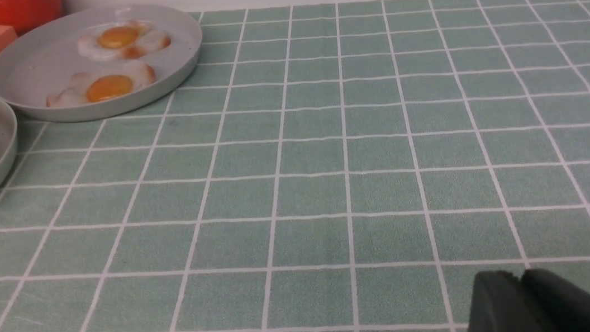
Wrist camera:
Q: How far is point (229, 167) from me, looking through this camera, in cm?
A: about 36.5 cm
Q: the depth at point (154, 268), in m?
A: about 0.301 m
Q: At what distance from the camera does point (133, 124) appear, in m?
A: about 0.418 m
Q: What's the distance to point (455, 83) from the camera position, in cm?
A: about 42.2 cm
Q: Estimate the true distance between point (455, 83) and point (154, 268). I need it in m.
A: about 0.280 m
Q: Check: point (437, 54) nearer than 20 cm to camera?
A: no
